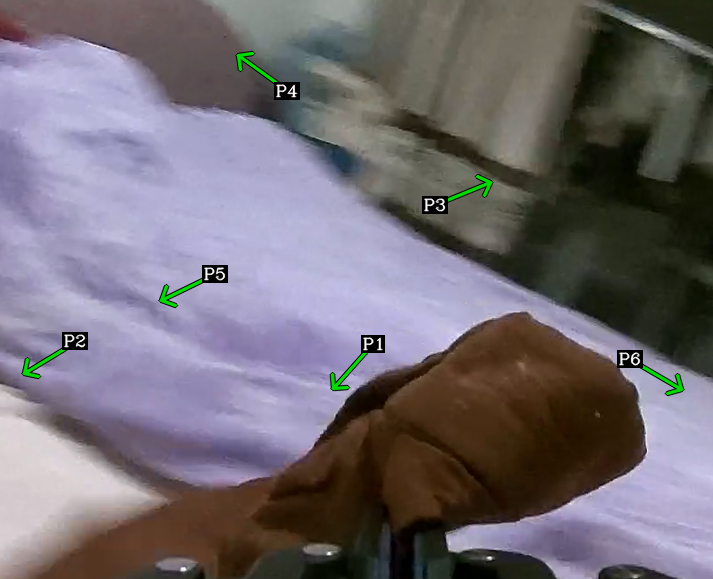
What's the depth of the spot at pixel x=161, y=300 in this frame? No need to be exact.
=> 616 mm from the camera.
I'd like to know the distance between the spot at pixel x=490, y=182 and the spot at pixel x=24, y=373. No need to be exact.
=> Looks like 2026 mm.
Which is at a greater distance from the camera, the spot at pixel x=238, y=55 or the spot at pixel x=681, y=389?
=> My answer is the spot at pixel x=238, y=55.
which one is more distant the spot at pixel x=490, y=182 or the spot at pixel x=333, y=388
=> The spot at pixel x=490, y=182 is more distant.
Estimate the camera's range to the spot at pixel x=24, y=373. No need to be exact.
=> Around 474 mm.
